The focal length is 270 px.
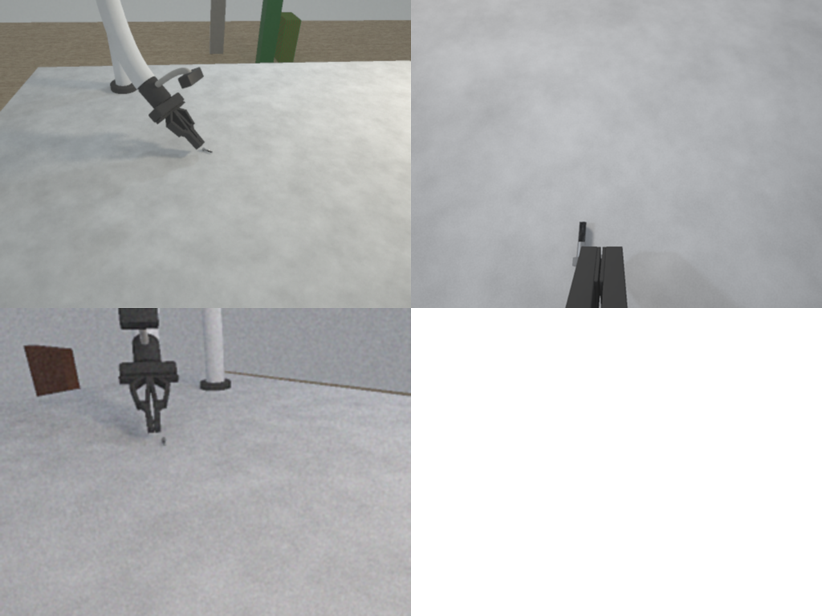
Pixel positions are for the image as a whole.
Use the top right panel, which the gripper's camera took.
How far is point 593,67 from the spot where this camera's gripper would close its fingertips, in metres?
0.17

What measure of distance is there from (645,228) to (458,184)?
133mm

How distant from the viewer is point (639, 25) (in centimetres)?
27.0

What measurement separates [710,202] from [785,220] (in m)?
0.05

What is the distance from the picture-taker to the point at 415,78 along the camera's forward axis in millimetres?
231

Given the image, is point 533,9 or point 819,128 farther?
point 533,9

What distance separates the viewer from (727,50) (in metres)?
0.26

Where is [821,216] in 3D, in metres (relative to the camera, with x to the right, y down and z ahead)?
(0.140, 0.043, 0.185)

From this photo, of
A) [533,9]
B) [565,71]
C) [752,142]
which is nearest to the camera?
[752,142]

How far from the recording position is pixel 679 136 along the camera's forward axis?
0.21 metres

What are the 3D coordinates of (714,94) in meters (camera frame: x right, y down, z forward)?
(0.085, -0.052, 0.232)

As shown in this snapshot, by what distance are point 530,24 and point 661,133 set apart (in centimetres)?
17.4

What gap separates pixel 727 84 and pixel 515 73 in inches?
7.38

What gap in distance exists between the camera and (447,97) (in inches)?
8.77

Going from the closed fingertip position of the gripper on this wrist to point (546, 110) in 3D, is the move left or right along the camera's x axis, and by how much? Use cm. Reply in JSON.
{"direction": "left", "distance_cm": 4.9}

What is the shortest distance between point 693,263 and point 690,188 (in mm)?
50

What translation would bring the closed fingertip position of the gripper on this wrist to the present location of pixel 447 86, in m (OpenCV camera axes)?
(-0.135, -0.115, 0.081)

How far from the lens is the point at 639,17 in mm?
276

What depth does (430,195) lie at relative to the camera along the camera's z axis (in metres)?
0.18

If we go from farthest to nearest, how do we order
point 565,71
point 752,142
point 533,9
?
point 533,9 > point 565,71 > point 752,142

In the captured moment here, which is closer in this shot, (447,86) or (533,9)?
(447,86)

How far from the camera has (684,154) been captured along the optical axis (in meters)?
0.20

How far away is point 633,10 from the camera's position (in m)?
0.28

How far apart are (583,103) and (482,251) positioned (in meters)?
0.13

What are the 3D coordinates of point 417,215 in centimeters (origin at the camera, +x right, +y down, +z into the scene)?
(-13.1, 4.0, 17.8)
